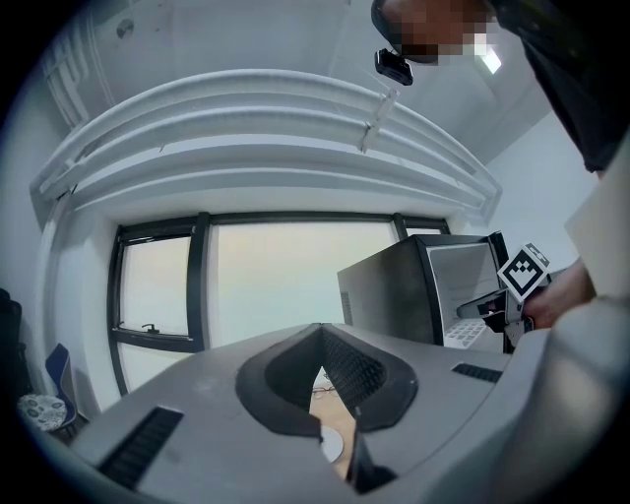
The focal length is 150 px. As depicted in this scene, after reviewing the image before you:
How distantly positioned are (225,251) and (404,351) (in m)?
1.115

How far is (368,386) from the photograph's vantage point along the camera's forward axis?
0.060 metres

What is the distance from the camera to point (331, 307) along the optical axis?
981 millimetres

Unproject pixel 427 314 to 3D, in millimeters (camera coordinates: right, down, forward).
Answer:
(163, 93, 182)

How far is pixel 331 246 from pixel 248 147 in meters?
0.878

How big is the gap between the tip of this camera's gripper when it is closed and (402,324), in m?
0.203

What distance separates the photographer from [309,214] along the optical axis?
44.68 inches

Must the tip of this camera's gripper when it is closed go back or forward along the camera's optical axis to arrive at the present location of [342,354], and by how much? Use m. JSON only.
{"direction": "back", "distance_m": 0.028}

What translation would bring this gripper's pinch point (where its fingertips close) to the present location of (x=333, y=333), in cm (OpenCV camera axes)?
(0.2, 0.2, -1.7)

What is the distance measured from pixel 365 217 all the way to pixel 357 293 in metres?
1.035

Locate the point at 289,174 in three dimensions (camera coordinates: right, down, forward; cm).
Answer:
(-17.7, -48.8, 87.1)

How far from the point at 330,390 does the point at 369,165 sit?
1.396 metres

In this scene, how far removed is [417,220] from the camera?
4.747ft

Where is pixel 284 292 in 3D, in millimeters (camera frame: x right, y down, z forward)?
(-216, 270, 944)

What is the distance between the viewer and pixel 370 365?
0.062 m

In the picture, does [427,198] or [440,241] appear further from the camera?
[427,198]

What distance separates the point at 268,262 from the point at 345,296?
2.223ft

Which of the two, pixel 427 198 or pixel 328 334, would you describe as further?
pixel 427 198

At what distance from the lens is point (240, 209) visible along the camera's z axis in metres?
0.961

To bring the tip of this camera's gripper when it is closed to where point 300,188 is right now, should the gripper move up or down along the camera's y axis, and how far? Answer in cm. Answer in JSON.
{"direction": "up", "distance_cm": 44.2}

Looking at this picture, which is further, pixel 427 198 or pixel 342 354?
pixel 427 198

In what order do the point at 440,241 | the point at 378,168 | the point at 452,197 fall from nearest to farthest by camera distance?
the point at 440,241 → the point at 378,168 → the point at 452,197

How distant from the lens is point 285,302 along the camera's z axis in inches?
36.42

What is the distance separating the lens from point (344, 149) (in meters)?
0.867

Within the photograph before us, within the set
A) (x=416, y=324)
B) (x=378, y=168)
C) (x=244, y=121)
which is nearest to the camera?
(x=416, y=324)

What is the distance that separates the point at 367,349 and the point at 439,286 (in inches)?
23.13

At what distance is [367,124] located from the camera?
68.4cm
